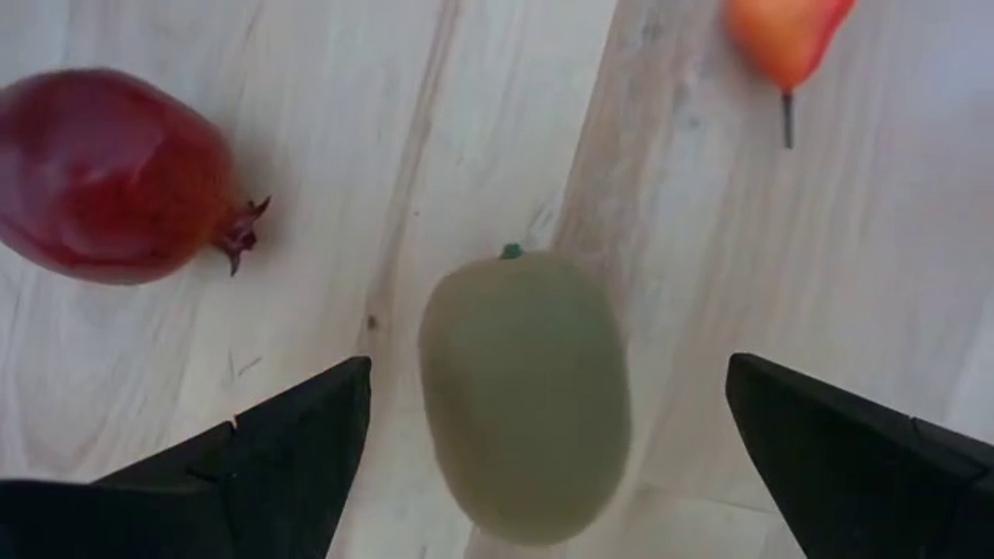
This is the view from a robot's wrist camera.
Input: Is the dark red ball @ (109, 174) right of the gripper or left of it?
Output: left
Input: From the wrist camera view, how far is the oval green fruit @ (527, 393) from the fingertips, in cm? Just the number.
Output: 0.8
